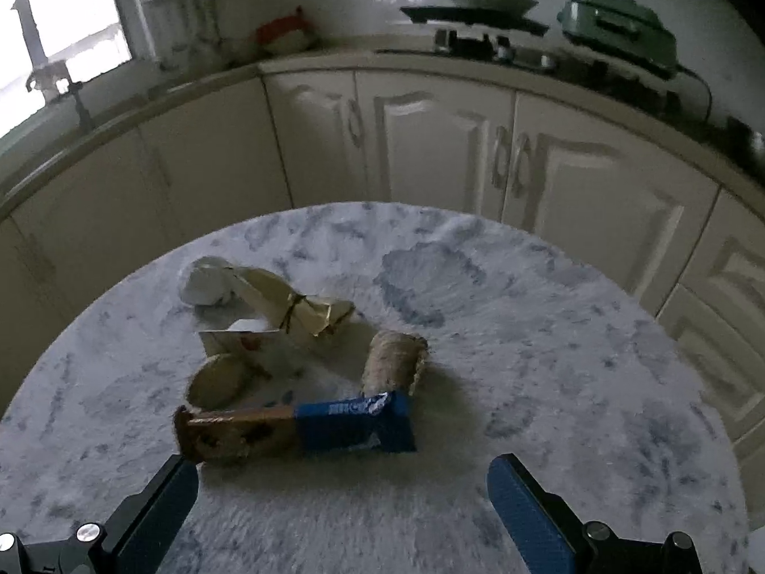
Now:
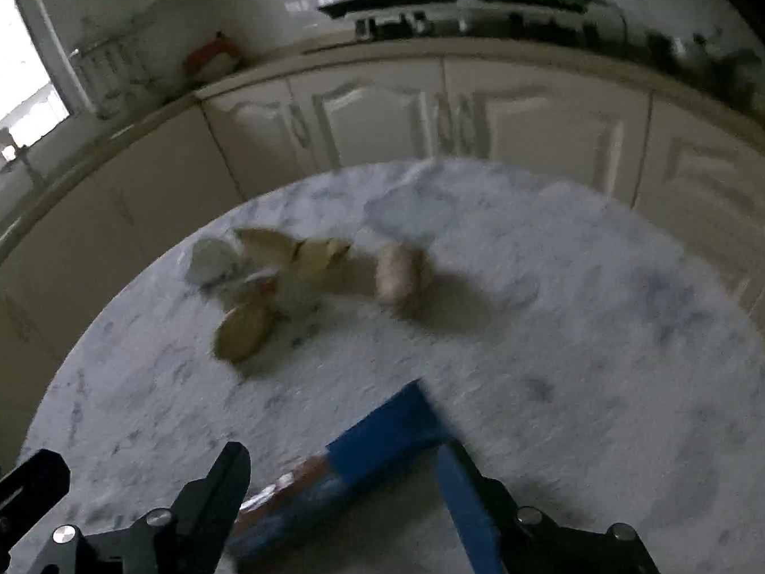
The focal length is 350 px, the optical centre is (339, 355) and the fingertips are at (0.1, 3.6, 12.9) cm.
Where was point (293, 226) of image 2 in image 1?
[304, 263]
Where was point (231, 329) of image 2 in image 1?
[206, 378]
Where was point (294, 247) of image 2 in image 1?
[290, 303]
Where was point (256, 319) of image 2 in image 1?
[233, 373]
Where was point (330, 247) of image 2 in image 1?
[328, 313]
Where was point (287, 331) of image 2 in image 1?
[264, 390]
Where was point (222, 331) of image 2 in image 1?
[198, 378]
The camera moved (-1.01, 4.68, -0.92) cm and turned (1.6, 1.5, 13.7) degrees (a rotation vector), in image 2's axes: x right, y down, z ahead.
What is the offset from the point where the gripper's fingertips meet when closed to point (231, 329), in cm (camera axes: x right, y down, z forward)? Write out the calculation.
In image 1: (206, 378)
Lens distortion: small
Corrected for the turn = (206, 378) rotated by (-1.6, -1.5, -13.7) degrees = (206, 420)
Parallax in y = 420 − 329 = 91 px
Pixels from centre = 420 − 355 = 65 px
Depth = (focal length × move down − pixels from centre × move ahead) / parallax = (350 × 4.68 − 65 × (-0.92)) / 91 = (1638 − (-59.8)) / 91 = 1697.8 / 91 = 18.7 cm
Right of the camera ≈ -6.0 cm
Down from the camera ≈ -1.5 cm
Offset = (right, down, depth) − fingertips = (-6.0, -1.5, 18.7) − (0.1, 3.6, 12.9) = (-6.1, -5.1, 5.8) cm
Would closing now pinch that exact spot? no
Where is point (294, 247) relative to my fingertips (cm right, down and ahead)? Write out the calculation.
In image 1: (290, 303)
Lens distortion: small
Corrected for the turn = (290, 303) rotated by (-1.6, -1.5, -13.7) degrees = (271, 327)
Parallax in y = 327 − 247 = 80 px
Pixels from centre = 327 − 355 = -28 px
Depth = (focal length × move down − pixels from centre × move ahead) / parallax = (350 × 4.68 − (-28) × (-0.92)) / 80 = (1638 − 25.76) / 80 = 1612.24 / 80 = 20.2 cm
Right of the camera ≈ -2.7 cm
Down from the camera ≈ -6.4 cm
Offset = (right, down, depth) − fingertips = (-2.7, -6.4, 20.2) − (0.1, 3.6, 12.9) = (-2.8, -10.0, 7.3) cm
Would closing now pinch that exact spot? no
